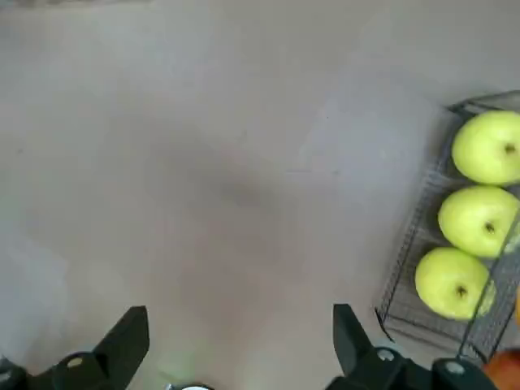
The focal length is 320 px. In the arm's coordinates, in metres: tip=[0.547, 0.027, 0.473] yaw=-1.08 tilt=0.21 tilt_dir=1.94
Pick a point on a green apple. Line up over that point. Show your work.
Green apple: pixel (452, 276)
Where the gripper would land: (306, 203)
Offset right in the image ≈ 0.229 m
Offset up in the image ≈ -0.101 m
Image right, in the arm's axes = (cos(yaw), sin(yaw)) = (cos(-1.08), sin(-1.08)) = (0.471, -0.882)
Image up, in the arm's axes = (-sin(yaw), cos(yaw)) = (0.882, 0.471)
Move = offset right * image right + offset up * image up = 0.229 * (0.471, -0.882) + (-0.101) * (0.882, 0.471) = (0.019, -0.250) m
Target = tip + move = (0.547, 0.027) + (0.019, -0.250) = (0.566, -0.223) m
Distance to move = sqrt(0.019^2 + (-0.250)^2) = 0.251 m
Lined up before the move (within 0.02 m)? 0.251 >= 0.02, so no
